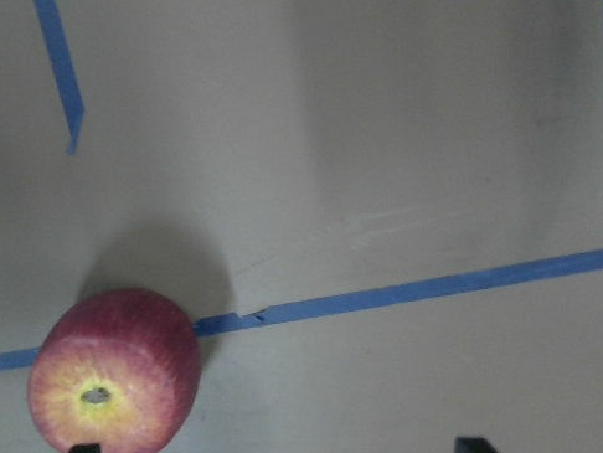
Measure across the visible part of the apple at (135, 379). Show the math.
Physical size: about 7.0 cm
Opposite edges: (39, 352), (194, 396)
Apparent size = sqrt((194 - 39)^2 + (396 - 352)^2) = 161 px
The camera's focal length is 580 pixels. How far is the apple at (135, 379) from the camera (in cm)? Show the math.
Distance from the camera = focal length * physical size / apparent size = 580 * 7.0 / 161 = 25.2 cm
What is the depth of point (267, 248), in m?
0.282
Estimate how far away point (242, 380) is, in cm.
30.2
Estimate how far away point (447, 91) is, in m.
0.255
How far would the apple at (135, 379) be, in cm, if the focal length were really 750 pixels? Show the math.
Distance from the camera = focal length * physical size / apparent size = 750 * 7.0 / 161 = 32.6 cm
